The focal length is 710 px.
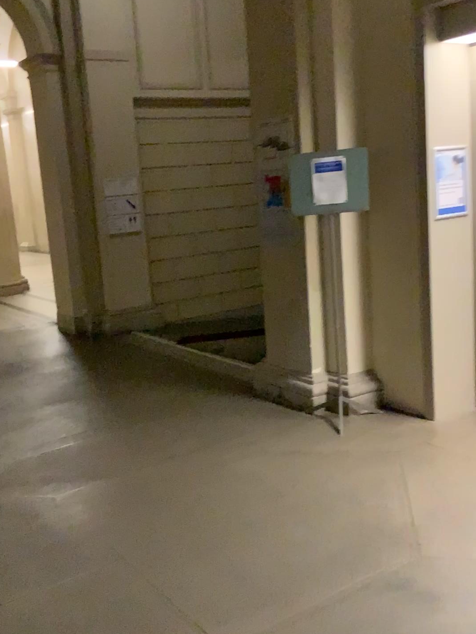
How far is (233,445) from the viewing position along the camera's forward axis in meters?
4.54

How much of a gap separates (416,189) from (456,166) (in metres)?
0.32

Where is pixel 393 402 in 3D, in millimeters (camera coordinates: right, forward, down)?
(1088, 5026, 599)

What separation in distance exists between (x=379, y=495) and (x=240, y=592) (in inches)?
42.3

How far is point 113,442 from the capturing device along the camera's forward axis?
471 cm

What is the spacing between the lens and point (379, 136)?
4.75 meters

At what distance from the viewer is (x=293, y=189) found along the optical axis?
4876 mm

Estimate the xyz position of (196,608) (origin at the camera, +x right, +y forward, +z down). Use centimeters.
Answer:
(-16, 282, 115)

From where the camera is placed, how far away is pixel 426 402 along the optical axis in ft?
15.7

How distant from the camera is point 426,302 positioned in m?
4.65

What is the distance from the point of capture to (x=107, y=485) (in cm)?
403

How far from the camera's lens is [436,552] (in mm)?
3120

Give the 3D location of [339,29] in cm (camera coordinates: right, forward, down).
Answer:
(68, 470, -192)

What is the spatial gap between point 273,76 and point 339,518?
3063 millimetres

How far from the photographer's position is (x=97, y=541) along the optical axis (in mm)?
3389
